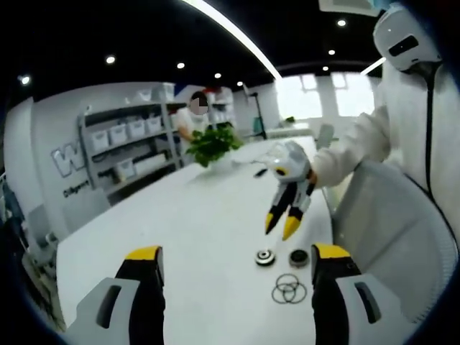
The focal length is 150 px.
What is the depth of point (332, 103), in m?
3.85
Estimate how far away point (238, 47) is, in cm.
277.5
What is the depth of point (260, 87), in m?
4.86
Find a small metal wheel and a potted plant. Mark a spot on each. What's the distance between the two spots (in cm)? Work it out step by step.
Small metal wheel: at (266, 256), depth ≈ 28.1 cm
Potted plant: at (211, 144), depth ≈ 88.2 cm
Gap in the image plane ≈ 40.9 cm
Depth gap = 88.2 - 28.1 = 60.1 cm
Total distance = √(gap in the image plane² + depth gap²) = √(40.9² + 60.1²) = 72.7 cm
